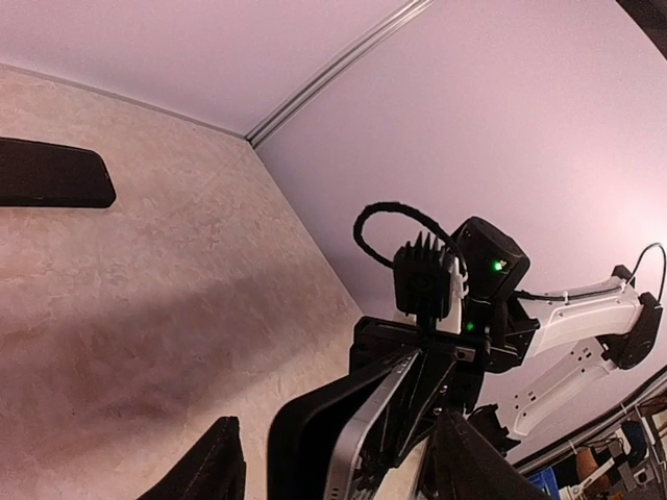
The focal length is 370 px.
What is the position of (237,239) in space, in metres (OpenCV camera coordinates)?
(-0.138, -0.017, 0.510)

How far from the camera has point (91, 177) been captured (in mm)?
311

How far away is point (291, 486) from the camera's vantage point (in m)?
0.095

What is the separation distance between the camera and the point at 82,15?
1.008 ft

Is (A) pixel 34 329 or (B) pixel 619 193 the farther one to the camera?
(B) pixel 619 193

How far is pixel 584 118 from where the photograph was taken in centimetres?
60.9

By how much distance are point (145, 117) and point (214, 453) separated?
1.789ft

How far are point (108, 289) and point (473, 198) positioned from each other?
2.154ft

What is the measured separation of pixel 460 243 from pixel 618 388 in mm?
685

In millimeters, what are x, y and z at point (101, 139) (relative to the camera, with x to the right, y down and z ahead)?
(-284, -136, 373)

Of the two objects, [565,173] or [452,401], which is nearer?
[452,401]

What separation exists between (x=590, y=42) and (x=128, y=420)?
987 millimetres

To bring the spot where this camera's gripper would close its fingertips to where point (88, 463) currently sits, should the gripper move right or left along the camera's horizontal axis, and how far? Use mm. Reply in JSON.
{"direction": "left", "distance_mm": 162}

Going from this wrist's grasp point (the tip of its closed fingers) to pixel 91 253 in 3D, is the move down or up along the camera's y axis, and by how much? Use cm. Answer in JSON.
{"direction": "up", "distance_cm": 4.8}

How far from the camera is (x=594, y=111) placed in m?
0.598

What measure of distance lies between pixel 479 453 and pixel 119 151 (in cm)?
47.0

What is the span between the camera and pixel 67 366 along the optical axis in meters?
0.205

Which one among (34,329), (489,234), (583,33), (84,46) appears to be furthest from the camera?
(583,33)

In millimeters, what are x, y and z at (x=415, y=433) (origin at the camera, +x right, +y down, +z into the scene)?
(49, 112, 204)

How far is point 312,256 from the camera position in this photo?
0.692m

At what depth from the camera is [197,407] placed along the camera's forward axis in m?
0.282

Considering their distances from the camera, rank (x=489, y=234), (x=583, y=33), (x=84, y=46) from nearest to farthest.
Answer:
(x=489, y=234) < (x=84, y=46) < (x=583, y=33)

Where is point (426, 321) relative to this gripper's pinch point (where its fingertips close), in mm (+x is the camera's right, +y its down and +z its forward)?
(63, -2, 153)

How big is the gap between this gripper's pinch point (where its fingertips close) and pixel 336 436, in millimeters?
13

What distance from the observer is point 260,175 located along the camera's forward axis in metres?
0.727

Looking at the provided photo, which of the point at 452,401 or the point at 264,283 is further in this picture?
the point at 264,283

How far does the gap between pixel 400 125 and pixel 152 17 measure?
531 mm
